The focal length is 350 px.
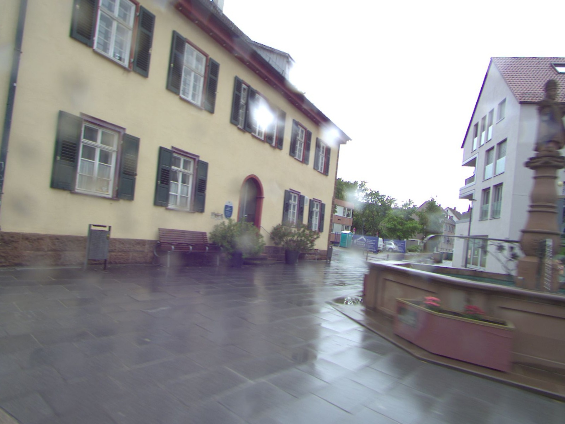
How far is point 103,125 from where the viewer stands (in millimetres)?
7827

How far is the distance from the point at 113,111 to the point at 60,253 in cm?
332

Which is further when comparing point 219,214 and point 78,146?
point 219,214

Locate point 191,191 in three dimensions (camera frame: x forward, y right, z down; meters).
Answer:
(10.52, -2.80, -0.61)

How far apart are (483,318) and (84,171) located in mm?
7954

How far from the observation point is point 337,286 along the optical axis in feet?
32.2

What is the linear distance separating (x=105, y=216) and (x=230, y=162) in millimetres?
5026

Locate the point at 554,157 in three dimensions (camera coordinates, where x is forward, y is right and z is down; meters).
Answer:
(6.88, 5.07, -0.98)

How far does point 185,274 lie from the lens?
10.1 metres

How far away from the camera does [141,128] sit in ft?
28.7

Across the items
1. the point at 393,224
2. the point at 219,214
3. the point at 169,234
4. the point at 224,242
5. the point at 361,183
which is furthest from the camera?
the point at 361,183

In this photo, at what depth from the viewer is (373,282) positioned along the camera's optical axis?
7.09 meters

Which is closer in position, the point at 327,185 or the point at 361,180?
the point at 327,185

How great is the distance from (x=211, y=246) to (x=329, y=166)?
35.0 feet

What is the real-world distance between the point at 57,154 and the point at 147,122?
8.37ft

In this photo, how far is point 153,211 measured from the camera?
9157 mm

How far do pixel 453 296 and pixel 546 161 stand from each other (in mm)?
3711

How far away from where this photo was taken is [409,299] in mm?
5456

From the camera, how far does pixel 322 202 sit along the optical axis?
19434 mm

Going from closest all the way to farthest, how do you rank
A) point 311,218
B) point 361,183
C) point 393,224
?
point 311,218
point 393,224
point 361,183

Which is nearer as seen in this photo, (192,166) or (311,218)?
(192,166)

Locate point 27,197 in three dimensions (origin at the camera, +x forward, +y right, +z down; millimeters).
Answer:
(6456, -4926, -272)

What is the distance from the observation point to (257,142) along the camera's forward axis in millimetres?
13430
